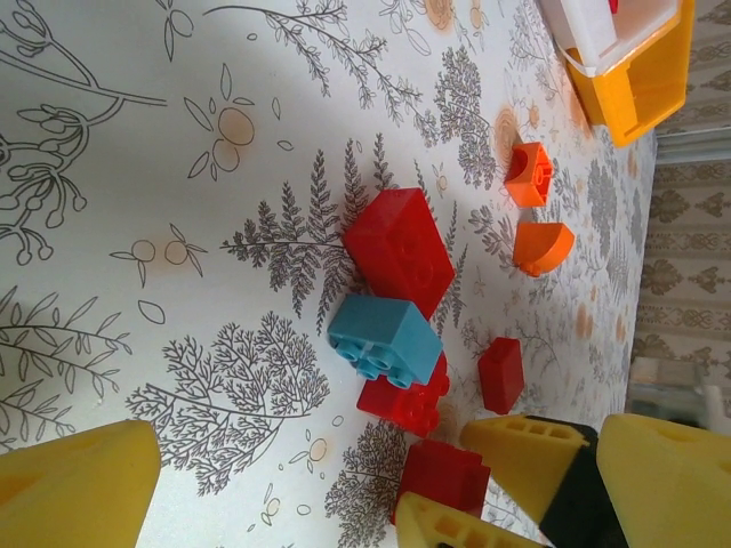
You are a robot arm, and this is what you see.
<question>Up-down offset from the TCP line to the larger red block at pixel (448, 474), per the wrist camera?</question>
<answer>10.4 cm down</answer>
<question>how far forward along the gripper's axis is the larger red block at pixel (448, 474) relative to the finger tips</question>
<answer>7.8 cm</answer>
<question>How far are you from the light blue lego? Measure from the fingertips.</question>
<answer>6.6 cm</answer>
